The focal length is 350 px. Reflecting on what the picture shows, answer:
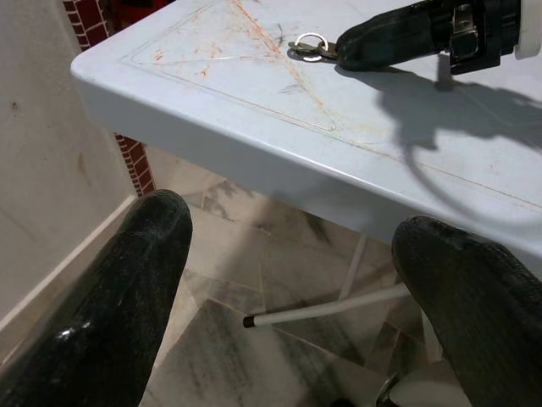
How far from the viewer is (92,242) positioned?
88.1cm

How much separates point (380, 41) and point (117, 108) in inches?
7.32

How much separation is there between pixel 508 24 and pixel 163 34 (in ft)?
0.775

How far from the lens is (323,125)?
215mm

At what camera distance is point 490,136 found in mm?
216

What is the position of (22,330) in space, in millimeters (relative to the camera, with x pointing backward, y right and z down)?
(-786, -571, 289)

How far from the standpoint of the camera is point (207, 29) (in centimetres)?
28.3

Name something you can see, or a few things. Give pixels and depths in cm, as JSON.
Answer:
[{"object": "white table leg", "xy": [322, 309], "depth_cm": 79.2}]

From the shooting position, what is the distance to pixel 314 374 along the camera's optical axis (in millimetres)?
806

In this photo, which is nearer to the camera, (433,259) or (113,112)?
(433,259)

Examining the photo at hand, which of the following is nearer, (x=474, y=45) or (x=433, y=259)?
(x=433, y=259)

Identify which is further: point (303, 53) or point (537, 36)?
point (303, 53)

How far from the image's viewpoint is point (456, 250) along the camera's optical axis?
3.00 inches

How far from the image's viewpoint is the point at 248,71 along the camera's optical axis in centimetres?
24.9

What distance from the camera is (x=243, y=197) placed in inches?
41.54

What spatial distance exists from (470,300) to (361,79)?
215mm

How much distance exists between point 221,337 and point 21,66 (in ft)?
2.246

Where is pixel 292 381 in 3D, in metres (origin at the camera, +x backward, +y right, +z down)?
(-0.796, 0.051, 0.414)
